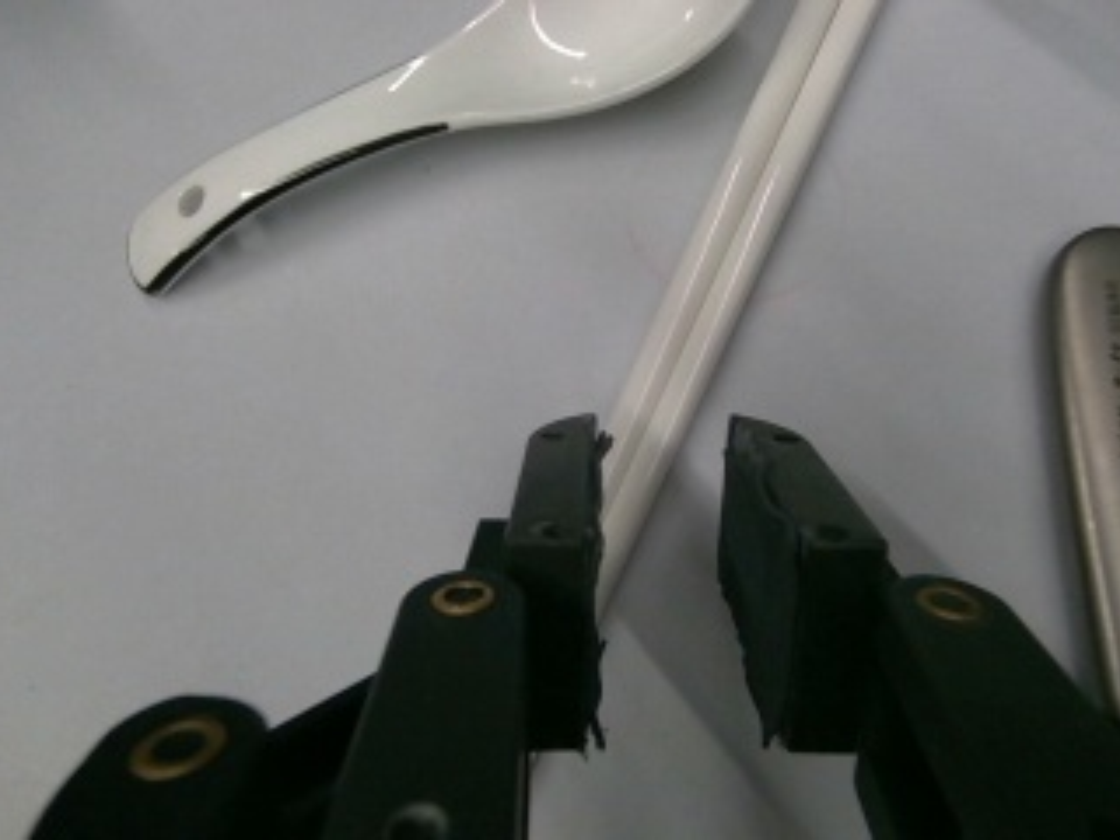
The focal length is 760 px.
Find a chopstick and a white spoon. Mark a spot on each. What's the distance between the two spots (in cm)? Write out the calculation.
Chopstick: at (799, 96), depth ≈ 14.1 cm
White spoon: at (544, 61), depth ≈ 14.5 cm
Difference in the image plane ≈ 4.9 cm
Depth difference = 14.5 - 14.1 = 0.4 cm
Total distance = sqrt(difference in the image plane^2 + depth difference^2) = sqrt(4.9^2 + 0.4^2) = 4.9 cm
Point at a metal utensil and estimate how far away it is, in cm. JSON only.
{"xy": [1111, 260], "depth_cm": 11.9}
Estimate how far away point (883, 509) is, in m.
0.117
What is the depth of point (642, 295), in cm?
13.3
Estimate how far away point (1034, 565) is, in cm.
11.1
